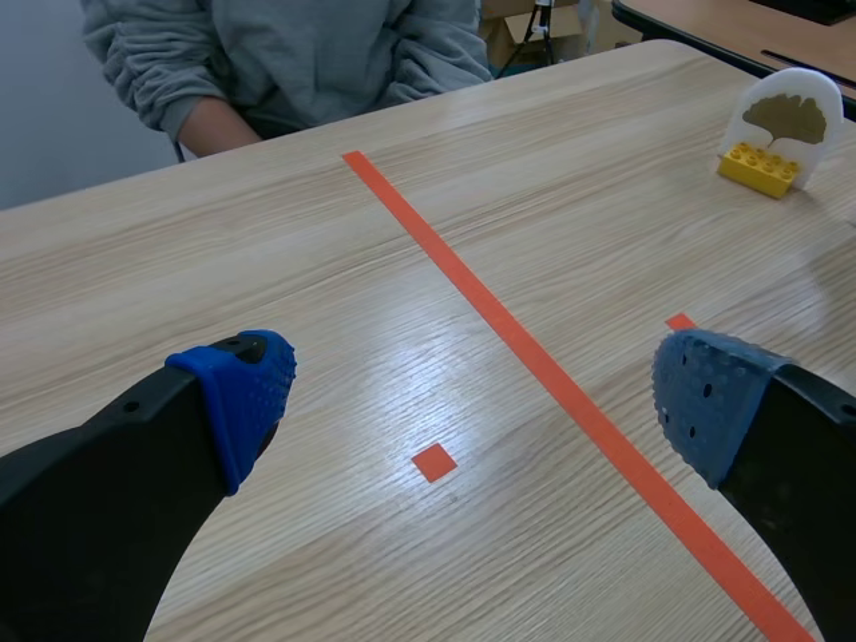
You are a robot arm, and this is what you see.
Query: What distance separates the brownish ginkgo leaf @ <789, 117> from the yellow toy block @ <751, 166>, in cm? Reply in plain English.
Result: In the real scene, the brownish ginkgo leaf @ <789, 117> and the yellow toy block @ <751, 166> are separated by 5.1 centimeters, point to point.
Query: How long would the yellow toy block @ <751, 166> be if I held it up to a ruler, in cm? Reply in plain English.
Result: From one end to the other, the yellow toy block @ <751, 166> is roughly 6.3 centimeters.
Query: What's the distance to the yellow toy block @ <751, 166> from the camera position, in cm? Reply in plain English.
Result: In this image, the depth of the yellow toy block @ <751, 166> is roughly 49.9 centimeters.
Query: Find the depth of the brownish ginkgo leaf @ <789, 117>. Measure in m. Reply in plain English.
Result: The range from the camera to the brownish ginkgo leaf @ <789, 117> is 0.483 meters.
